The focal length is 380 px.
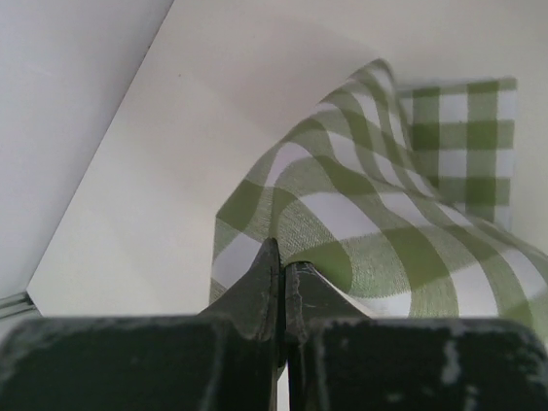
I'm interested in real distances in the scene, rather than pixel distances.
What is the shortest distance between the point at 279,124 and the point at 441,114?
17.2cm

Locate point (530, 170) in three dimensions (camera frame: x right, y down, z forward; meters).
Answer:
(0.222, -0.030, 0.315)

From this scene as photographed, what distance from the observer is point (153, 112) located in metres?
0.528

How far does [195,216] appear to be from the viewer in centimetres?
50.3

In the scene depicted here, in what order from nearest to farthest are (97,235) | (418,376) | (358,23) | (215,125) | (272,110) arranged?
(418,376) → (358,23) → (272,110) → (215,125) → (97,235)

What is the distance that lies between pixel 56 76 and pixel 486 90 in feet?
1.607

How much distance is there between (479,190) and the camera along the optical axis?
0.336 m

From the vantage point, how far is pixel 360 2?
0.375 metres

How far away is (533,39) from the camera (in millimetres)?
306

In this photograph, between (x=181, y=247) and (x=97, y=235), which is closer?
(x=181, y=247)

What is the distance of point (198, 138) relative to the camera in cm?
49.1

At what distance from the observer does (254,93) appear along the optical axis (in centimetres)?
44.4

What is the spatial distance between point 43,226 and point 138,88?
1.000 feet

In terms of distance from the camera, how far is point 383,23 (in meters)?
0.366

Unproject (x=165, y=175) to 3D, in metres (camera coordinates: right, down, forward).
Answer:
(-0.147, -0.041, 0.523)

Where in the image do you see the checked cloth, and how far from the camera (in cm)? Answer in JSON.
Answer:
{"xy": [383, 230], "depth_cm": 16.4}

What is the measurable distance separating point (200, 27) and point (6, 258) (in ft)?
1.653

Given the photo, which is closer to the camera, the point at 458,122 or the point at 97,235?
the point at 458,122
